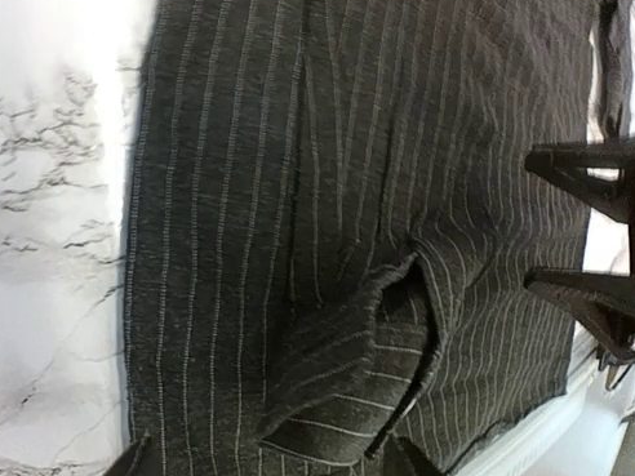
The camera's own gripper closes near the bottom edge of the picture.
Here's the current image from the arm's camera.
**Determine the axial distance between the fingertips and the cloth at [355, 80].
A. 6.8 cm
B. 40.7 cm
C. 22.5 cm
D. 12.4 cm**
D

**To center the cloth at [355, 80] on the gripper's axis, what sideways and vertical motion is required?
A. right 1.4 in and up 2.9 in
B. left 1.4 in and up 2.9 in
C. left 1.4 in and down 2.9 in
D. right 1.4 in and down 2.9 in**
A

